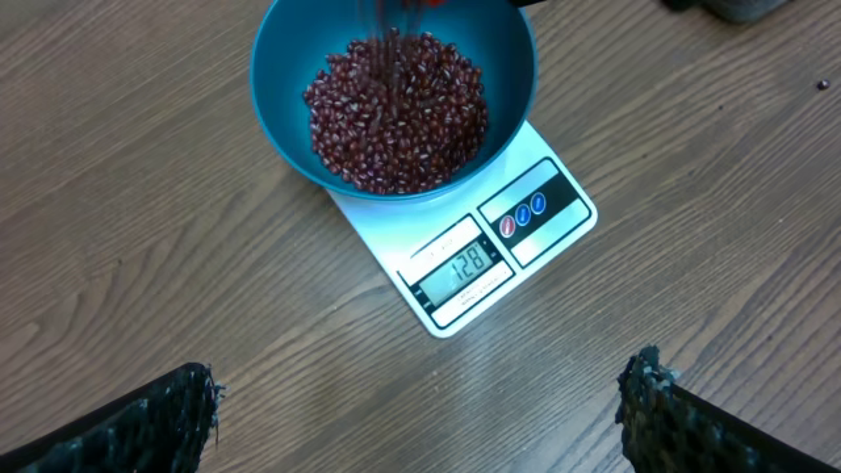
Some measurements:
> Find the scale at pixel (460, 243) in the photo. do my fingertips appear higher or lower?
lower
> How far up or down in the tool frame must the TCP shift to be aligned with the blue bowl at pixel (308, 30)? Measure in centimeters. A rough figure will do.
up by 7 centimeters
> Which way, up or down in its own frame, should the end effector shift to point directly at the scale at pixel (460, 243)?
down
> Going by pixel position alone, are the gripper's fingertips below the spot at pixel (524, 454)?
no
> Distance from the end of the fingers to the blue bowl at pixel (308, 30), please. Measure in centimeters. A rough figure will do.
approximately 26 centimeters
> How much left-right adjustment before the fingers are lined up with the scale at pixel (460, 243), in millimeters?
right by 28 millimeters
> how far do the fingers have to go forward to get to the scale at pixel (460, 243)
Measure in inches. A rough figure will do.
approximately 8 inches
